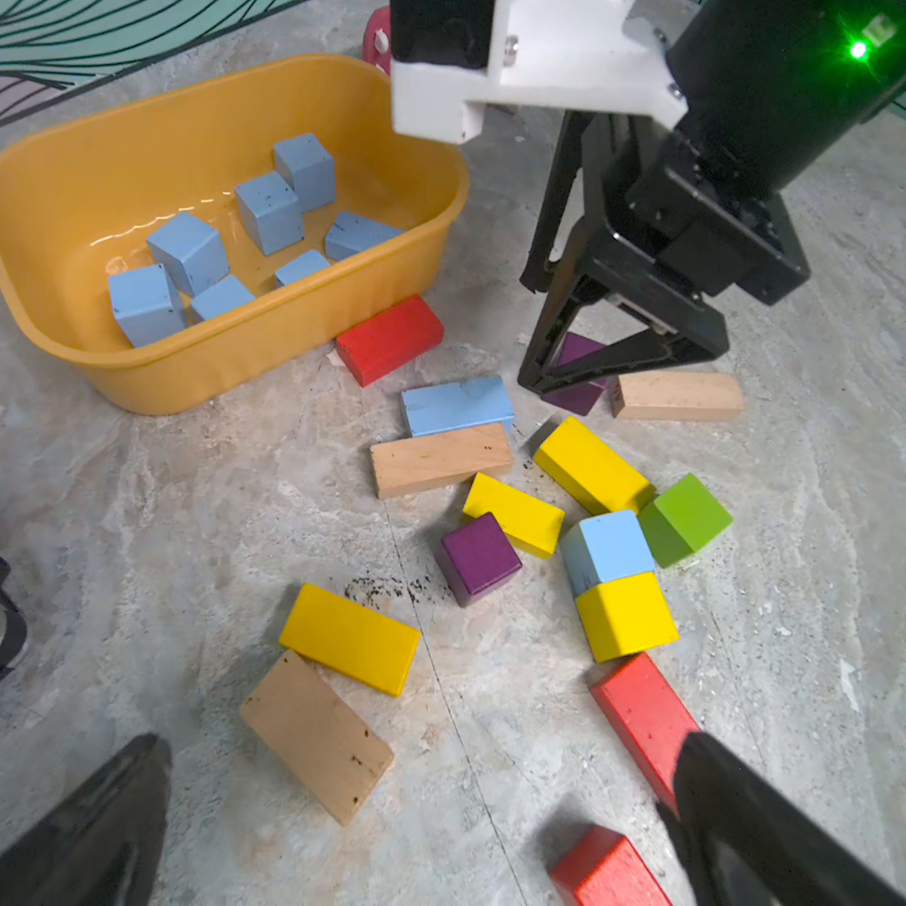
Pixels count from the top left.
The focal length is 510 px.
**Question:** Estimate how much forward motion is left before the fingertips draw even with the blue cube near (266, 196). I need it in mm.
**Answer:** 292 mm or so.

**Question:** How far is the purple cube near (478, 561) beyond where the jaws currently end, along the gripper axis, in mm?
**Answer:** The purple cube near (478, 561): 129 mm.

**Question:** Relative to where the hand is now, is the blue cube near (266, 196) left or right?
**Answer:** The blue cube near (266, 196)? left.

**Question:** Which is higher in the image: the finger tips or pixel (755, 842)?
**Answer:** In the image, the finger tips appear higher than pixel (755, 842).

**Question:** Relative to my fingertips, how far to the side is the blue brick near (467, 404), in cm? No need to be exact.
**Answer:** 3 cm right, approximately.

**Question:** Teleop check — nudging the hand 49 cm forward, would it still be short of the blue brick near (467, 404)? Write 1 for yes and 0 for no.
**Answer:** 0

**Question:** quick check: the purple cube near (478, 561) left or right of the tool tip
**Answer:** Hmm, right.

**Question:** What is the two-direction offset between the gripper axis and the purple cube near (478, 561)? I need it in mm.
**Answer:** It's 26 mm right and 58 mm down.

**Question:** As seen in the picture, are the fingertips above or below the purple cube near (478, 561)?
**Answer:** The fingertips appear below the purple cube near (478, 561) in the picture.

